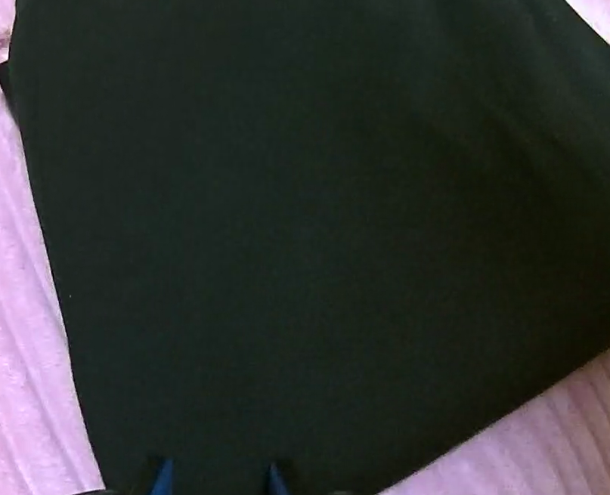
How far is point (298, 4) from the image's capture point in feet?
0.75

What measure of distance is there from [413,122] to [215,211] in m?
0.09

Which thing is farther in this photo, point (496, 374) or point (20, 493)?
point (496, 374)

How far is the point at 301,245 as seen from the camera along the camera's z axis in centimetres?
17.8

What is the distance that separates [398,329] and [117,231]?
0.303 feet

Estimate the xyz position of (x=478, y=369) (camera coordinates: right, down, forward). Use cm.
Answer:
(5.8, 3.9, 17.9)

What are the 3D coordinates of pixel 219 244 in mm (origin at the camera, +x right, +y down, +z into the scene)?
(-26, -1, 172)

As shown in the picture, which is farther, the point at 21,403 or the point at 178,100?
the point at 178,100

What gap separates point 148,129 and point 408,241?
95mm

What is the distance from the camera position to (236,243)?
0.17 meters

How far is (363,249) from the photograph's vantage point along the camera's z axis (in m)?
0.18

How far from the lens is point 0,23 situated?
0.691 ft

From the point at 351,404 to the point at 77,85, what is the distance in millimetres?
146

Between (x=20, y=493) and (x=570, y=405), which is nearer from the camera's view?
(x=20, y=493)

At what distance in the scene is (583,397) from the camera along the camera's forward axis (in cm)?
19.7

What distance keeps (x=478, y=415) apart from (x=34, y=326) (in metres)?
0.14

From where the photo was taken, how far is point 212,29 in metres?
0.21

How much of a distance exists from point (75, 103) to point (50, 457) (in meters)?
0.12

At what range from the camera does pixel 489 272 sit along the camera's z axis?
0.20m

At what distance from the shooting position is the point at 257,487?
0.14 metres

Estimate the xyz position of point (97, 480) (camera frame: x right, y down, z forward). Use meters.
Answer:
(-0.056, 0.062, 0.136)
